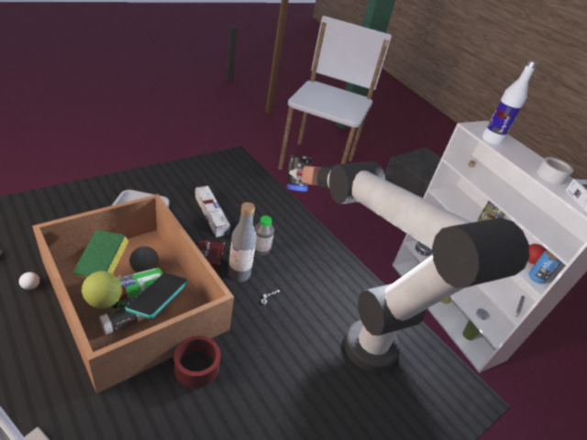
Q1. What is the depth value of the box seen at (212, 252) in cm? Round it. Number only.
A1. 114

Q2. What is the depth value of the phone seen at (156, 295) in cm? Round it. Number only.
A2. 92

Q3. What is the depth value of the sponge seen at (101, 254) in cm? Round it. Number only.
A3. 95

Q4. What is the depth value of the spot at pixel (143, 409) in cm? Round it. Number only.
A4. 83

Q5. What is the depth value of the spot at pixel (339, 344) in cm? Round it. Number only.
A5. 102

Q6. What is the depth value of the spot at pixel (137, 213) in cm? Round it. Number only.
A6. 113

